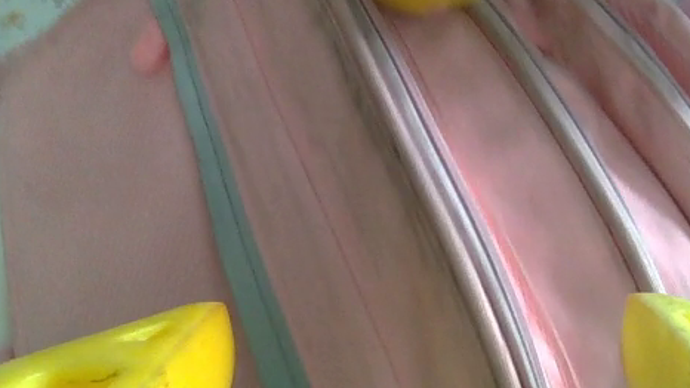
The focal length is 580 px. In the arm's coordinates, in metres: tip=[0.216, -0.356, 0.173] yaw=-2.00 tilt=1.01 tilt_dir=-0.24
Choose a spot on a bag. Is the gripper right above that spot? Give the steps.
Bag: at (375, 289)
Going straight down, the gripper lands at: (465, 351)
Offset right in the picture ≈ -0.021 m
Offset up in the picture ≈ 0.015 m
Picture right, in the arm's axes = (cos(yaw), sin(yaw)) = (cos(-2.00), sin(-2.00)) = (-0.416, -0.909)
Picture up, in the arm's axes = (-sin(yaw), cos(yaw)) = (0.909, -0.416)
Move = offset right × picture right + offset up × picture up = -0.021 × (-0.416, -0.909) + 0.015 × (0.909, -0.416) = (0.022, 0.013) m
New position = tip + move = (0.216, -0.356) + (0.022, 0.013) = (0.238, -0.343) m
Length of the move = √(0.022² + 0.013²) = 0.026 m
Lined up (within 0.02 m)? 0.026 ≥ 0.02, so no
